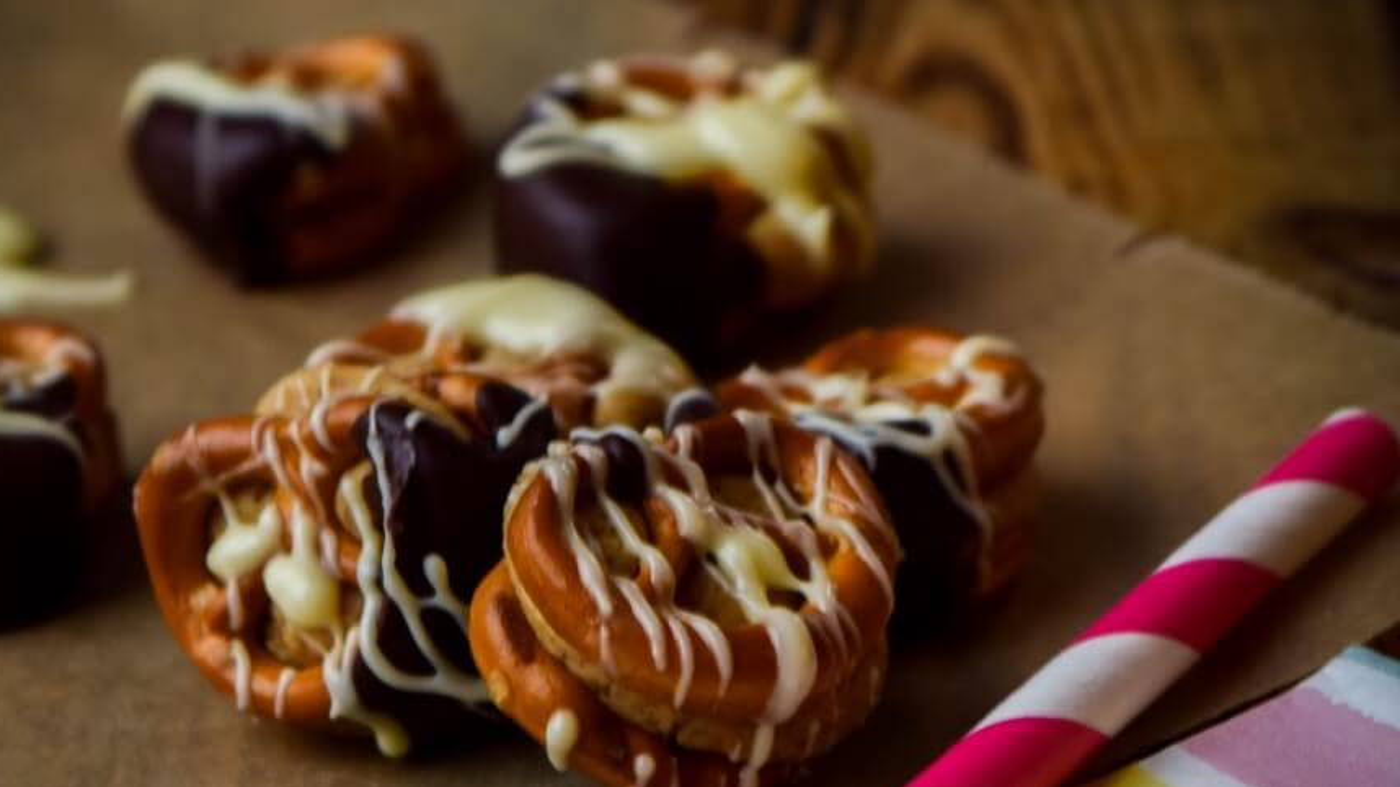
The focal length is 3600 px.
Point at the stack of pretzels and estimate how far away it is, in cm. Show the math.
Position in the image: (589, 538)
Edge pixels: (146, 552), (1028, 518)
Size in the image = √((1028 − 146)² + (552 − 518)²) = 883 px
Physical size ≈ 5.7 cm
Depth = focal length × physical size / size in the image = 3600 × 5.7 / 883 = 23.2 cm
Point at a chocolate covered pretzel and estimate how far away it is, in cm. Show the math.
Position in the image: (691, 606)
Edge pixels: (480, 665), (896, 547)
Size in the image = √((896 − 480)² + (665 − 547)²) = 432 px
Physical size ≈ 2.7 cm
Depth = focal length × physical size / size in the image = 3600 × 2.7 / 432 = 22.5 cm
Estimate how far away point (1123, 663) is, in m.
0.231
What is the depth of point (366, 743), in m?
0.241
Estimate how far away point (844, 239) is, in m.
0.277
